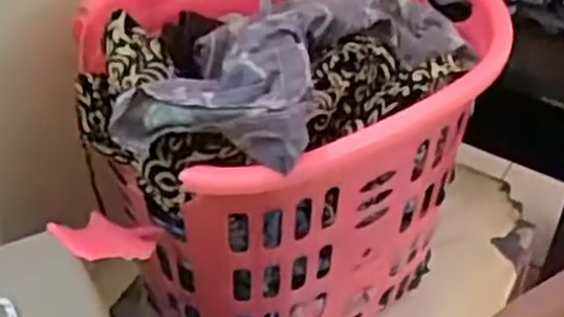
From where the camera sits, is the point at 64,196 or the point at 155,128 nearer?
the point at 155,128

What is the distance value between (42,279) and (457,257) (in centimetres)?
60.4

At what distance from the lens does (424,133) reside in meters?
0.811

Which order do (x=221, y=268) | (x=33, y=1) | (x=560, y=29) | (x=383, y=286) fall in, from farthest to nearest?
1. (x=33, y=1)
2. (x=560, y=29)
3. (x=383, y=286)
4. (x=221, y=268)

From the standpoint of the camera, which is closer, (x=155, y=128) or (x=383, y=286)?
(x=155, y=128)

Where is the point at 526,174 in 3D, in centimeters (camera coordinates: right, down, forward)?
(50.6, 3.5, 164.5)

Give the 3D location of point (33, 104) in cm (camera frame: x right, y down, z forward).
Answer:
(-28.0, -6.2, 96.4)

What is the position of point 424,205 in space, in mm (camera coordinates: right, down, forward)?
(163, 54, 928)

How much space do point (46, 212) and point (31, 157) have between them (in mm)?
86

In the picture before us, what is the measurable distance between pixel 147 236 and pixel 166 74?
14.9 centimetres

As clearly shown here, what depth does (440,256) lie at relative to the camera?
1.129 m

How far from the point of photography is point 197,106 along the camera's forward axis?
2.175 feet

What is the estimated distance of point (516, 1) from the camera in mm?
1120

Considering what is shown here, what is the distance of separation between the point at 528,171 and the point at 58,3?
1.051 m

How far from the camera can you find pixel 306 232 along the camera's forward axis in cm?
81.5

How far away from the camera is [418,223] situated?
3.125 feet

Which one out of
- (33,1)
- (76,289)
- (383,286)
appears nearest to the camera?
(76,289)

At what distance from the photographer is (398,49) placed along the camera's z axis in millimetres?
849

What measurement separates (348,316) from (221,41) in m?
0.369

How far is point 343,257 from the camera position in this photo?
0.899 m

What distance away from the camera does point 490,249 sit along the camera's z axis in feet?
3.811

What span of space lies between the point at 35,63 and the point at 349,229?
389 mm
